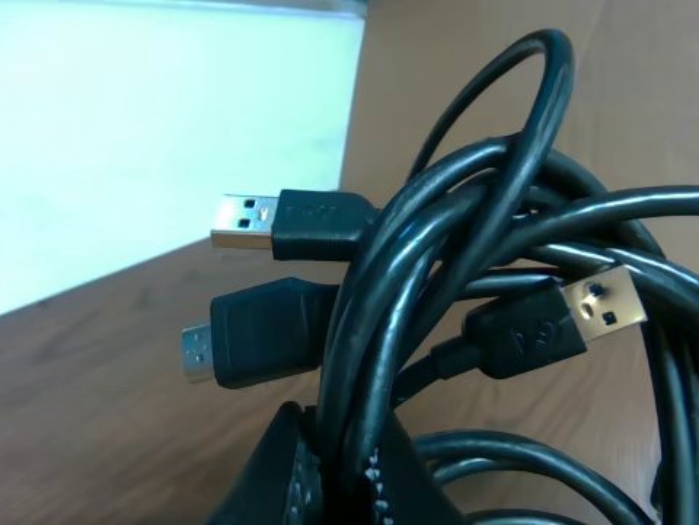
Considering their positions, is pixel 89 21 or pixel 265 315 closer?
pixel 265 315

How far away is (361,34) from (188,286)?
0.60 meters

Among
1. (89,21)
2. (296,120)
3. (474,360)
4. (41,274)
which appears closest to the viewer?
(474,360)

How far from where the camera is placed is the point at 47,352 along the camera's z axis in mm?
532

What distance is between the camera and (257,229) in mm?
111

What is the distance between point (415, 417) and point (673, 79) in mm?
598

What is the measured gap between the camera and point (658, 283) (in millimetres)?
97

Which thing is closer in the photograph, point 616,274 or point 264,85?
point 616,274

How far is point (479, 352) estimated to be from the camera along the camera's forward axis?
109mm

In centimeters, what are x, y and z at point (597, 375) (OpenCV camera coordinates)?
(34.4, 15.7, 65.9)

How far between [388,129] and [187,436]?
0.70 metres

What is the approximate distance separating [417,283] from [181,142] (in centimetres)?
68.2

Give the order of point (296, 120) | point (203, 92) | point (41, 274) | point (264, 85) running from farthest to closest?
point (296, 120)
point (264, 85)
point (203, 92)
point (41, 274)

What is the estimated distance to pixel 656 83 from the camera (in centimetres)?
68.6

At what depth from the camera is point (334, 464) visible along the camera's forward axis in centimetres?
8.0

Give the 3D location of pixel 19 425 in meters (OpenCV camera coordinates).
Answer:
(-0.321, 0.158, 0.449)

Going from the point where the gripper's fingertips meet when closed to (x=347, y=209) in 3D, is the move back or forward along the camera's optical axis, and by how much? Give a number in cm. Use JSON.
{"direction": "forward", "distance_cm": 2.1}

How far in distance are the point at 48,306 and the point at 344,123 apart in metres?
0.65

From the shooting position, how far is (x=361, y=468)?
0.08 metres

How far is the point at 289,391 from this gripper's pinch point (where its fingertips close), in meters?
0.47

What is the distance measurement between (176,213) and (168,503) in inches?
17.54

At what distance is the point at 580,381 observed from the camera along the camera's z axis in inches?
25.24

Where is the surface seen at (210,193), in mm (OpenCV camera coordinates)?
(-228, -113, 771)

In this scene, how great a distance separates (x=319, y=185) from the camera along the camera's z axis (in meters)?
1.01

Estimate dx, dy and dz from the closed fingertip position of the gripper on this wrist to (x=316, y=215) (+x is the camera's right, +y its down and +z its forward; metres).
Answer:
(-0.005, -0.045, 0.019)

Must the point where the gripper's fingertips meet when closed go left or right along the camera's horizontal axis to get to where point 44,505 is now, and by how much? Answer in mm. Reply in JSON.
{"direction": "left", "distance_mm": 255}

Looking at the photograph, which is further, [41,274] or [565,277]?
[41,274]
